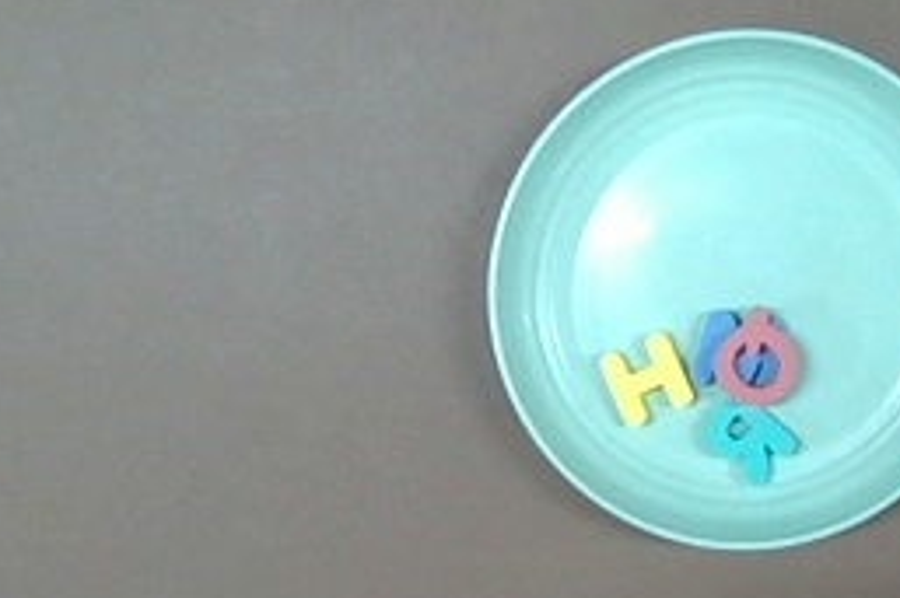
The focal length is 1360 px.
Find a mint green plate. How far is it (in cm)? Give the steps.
Location: (737, 169)
Edge pixels: (745, 33), (745, 547)
Apparent size = 547 - 33 = 514 px
Physical size ~ 20.0 cm
Depth = focal length * physical size / apparent size = 1360 * 20.0 / 514 = 52.9 cm
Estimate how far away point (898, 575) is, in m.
0.567
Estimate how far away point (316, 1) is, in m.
0.541
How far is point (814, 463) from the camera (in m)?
0.556
